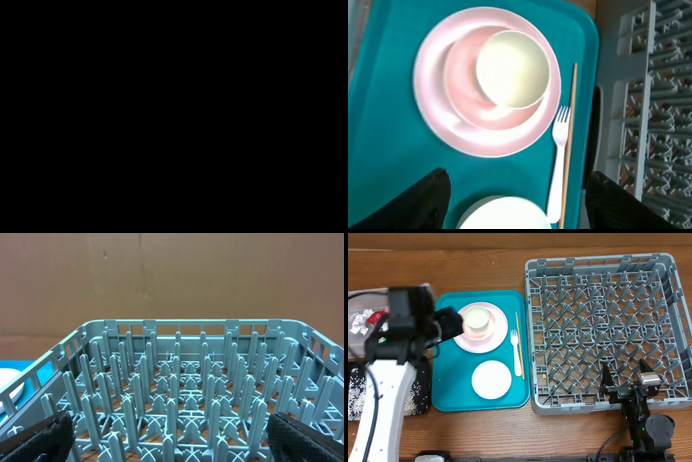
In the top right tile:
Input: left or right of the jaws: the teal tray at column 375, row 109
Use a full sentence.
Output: Relative to the gripper, the teal tray at column 375, row 109 is on the left.
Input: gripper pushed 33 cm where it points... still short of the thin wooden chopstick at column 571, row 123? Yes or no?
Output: no
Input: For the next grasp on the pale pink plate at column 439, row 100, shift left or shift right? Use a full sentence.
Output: Horizontally, the pale pink plate at column 439, row 100 is offset from the gripper to the left.
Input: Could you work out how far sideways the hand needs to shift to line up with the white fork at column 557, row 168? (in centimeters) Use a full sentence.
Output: The side offset from the fingertips to the white fork at column 557, row 168 works out to 5.4 cm to the right.
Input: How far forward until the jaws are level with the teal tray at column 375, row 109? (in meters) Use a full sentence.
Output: The teal tray at column 375, row 109 lies ahead of the gripper tips, along the gripper axis, by 0.167 m.
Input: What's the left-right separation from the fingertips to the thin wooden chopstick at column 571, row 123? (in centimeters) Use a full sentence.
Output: Measured left/right from the fingertips, the thin wooden chopstick at column 571, row 123 sits 7.7 cm to the right.
